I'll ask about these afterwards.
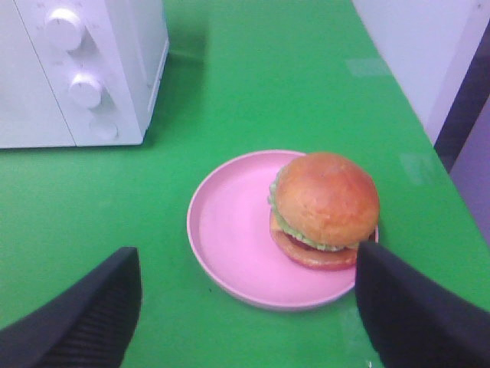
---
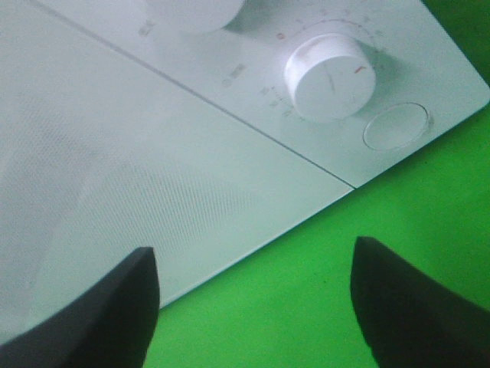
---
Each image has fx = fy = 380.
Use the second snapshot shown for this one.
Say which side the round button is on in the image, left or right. right
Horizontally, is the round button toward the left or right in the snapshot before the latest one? left
